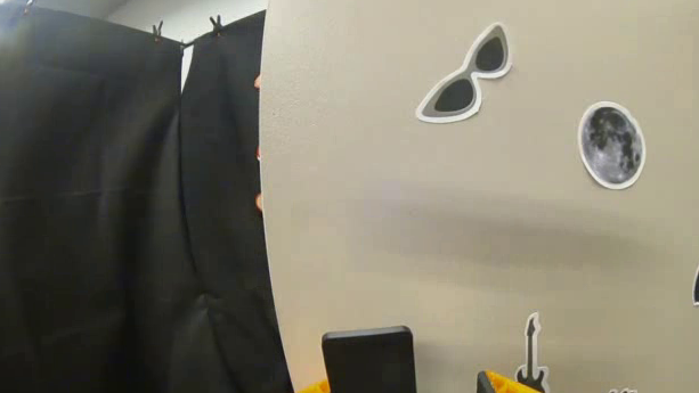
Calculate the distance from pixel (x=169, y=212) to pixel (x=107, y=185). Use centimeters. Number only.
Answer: 20.9
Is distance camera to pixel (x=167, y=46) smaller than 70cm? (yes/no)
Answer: no
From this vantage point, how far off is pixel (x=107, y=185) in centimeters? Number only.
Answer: 83.6
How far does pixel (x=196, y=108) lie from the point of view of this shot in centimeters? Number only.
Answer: 103.7
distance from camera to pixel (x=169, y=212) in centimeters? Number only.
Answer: 97.6
